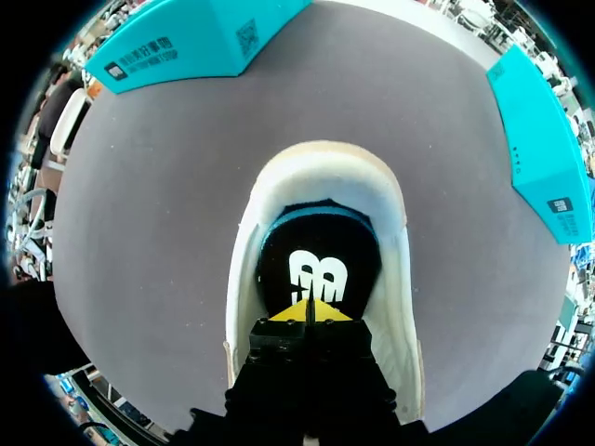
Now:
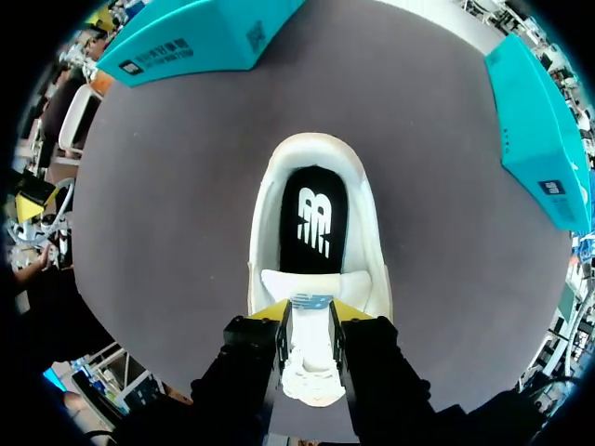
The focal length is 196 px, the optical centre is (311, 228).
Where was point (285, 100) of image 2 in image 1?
[279, 111]
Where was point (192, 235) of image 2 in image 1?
[169, 266]
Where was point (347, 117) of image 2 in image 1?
[350, 131]
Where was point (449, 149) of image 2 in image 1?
[459, 167]
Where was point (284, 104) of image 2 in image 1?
[277, 115]
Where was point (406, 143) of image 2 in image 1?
[416, 161]
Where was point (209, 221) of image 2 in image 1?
[187, 251]
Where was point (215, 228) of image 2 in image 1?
[194, 259]
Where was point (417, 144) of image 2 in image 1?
[428, 162]
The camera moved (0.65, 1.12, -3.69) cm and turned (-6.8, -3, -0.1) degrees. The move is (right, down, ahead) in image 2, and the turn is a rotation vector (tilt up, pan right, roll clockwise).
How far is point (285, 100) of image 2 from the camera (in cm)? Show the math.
In image 1: (279, 111)
Lens distortion: too large to triangulate
Depth: about 20.2 cm
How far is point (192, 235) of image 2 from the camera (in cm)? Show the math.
In image 1: (169, 266)
Lens distortion: too large to triangulate
Depth: about 21.8 cm
